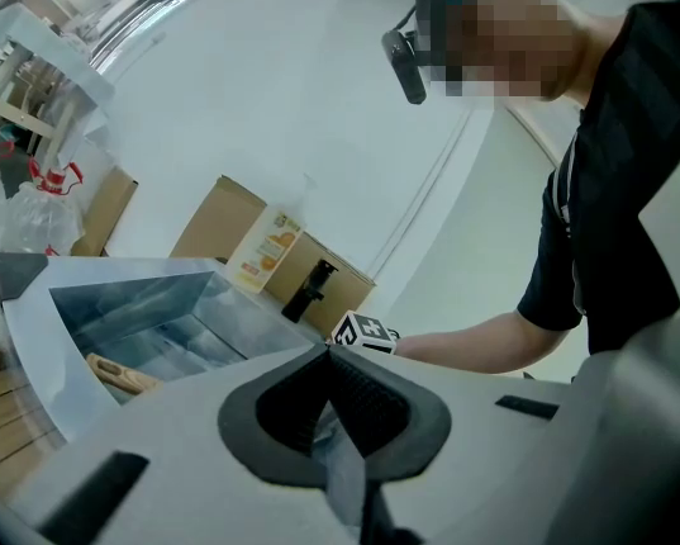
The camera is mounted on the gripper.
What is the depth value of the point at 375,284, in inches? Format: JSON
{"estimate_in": 22.7}
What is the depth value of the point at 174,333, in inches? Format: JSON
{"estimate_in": 11.8}
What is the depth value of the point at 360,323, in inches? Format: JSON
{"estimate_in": 11.0}
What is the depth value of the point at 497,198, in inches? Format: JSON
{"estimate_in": 33.8}
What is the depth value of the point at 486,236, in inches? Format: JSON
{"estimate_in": 34.1}
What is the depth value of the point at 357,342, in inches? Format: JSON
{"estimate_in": 9.8}
